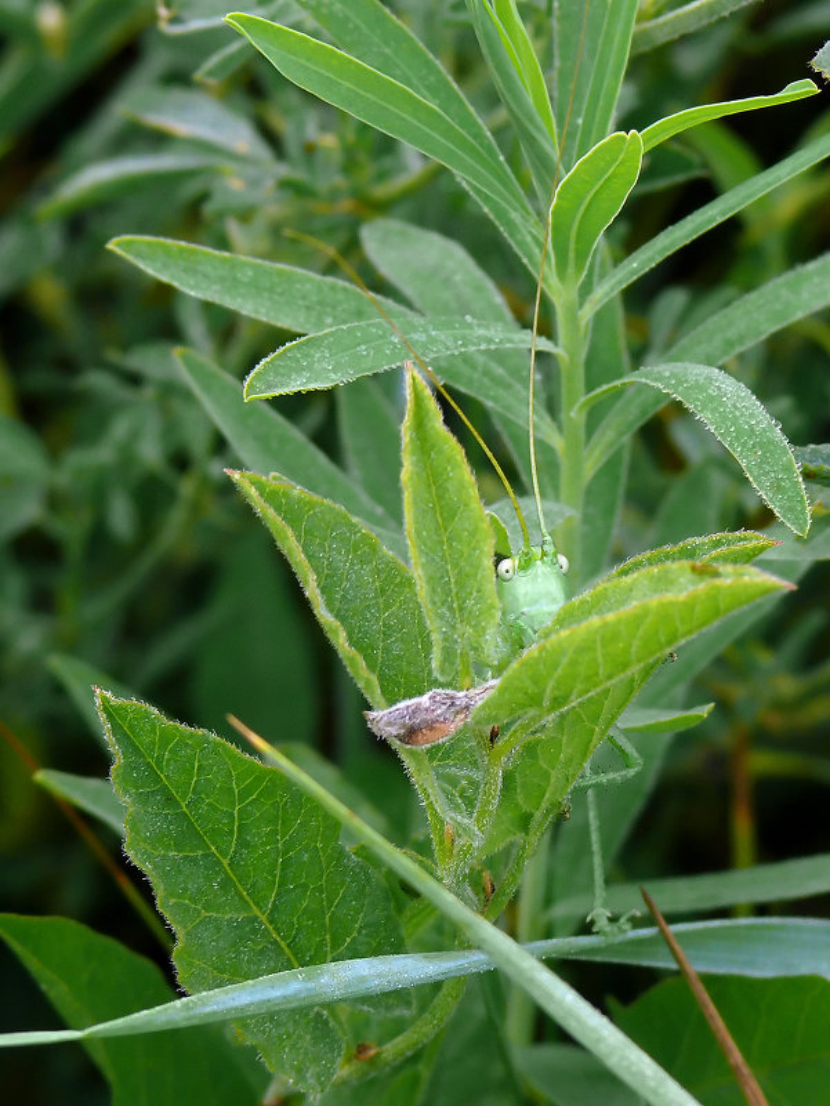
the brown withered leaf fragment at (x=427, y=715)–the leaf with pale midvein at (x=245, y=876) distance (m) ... 0.027
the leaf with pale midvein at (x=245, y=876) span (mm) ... 38
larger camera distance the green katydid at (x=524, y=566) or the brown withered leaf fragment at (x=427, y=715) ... green katydid
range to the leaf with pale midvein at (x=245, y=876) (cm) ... 15.1
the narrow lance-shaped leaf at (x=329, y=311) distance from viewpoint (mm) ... 168
